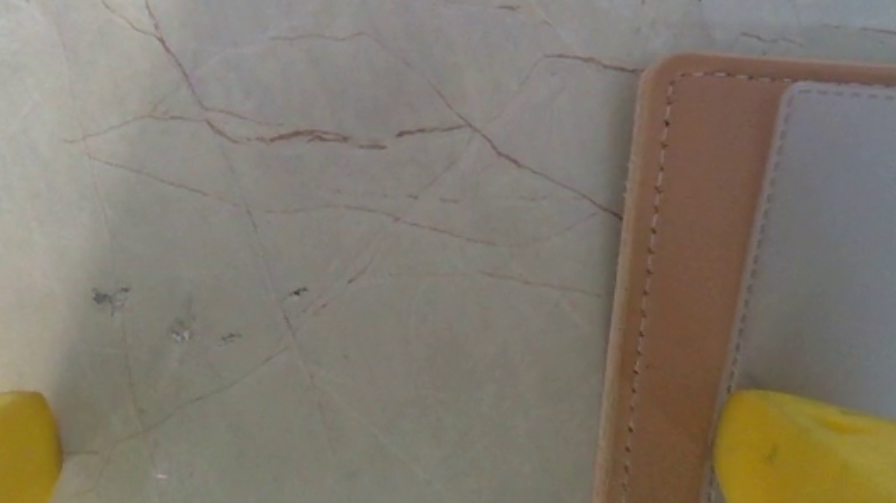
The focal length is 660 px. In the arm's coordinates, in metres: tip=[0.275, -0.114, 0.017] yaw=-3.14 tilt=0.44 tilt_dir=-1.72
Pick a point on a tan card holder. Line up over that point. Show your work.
Tan card holder: pixel (709, 108)
Going straight down, the gripper lands at: (383, 421)
Offset right in the picture ≈ 0.044 m
Offset up in the picture ≈ 0.045 m
Picture right, in the arm's axes = (cos(yaw), sin(yaw)) = (cos(-3.14), sin(-3.14)) = (-1.000, -0.002)
Picture up, in the arm's axes = (-sin(yaw), cos(yaw)) = (0.002, -1.000)
Move = offset right × picture right + offset up × picture up = 0.044 × (-1.000, -0.002) + 0.045 × (0.002, -1.000) = (-0.044, -0.045) m
New position = tip + move = (0.275, -0.114) + (-0.044, -0.045) = (0.231, -0.159) m
Length of the move = √((-0.044)² + (-0.045)²) = 0.063 m
Lined up before the move (within 0.02 m)? 0.063 ≥ 0.02, so no
